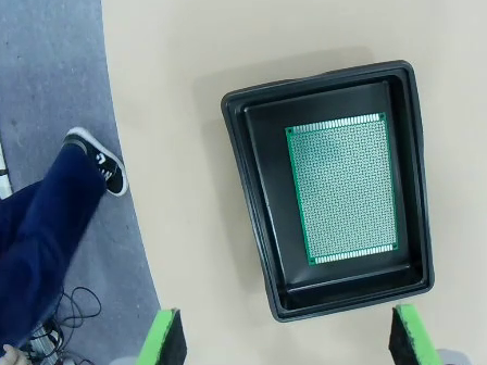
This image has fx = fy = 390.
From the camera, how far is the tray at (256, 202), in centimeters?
28.6 centimeters.

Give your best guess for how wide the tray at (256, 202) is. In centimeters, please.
13.4 centimeters.

